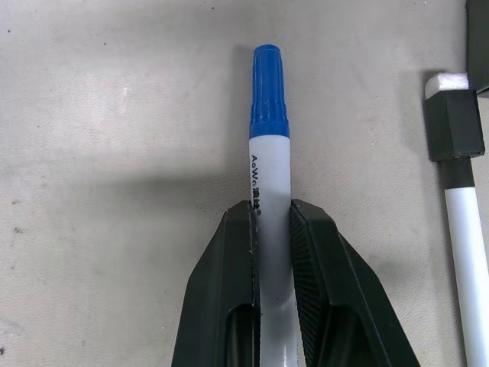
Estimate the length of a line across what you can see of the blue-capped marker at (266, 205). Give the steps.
Real size ≈ 1.2 cm
Endpoints: (252, 206), (290, 205)
Apparent size = √((290 - 252)² + (206 - 205)²) = 38 px
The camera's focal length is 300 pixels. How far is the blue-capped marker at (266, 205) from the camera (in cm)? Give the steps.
Depth = focal length × real size / apparent size = 300 × 1.2 / 38 = 9.5 cm
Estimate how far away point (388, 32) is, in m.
0.120
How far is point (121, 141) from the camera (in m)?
0.110
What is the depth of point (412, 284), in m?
0.108
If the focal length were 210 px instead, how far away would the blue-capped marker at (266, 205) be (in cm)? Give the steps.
Depth = focal length × real size / apparent size = 210 × 1.2 / 38 = 6.6 cm
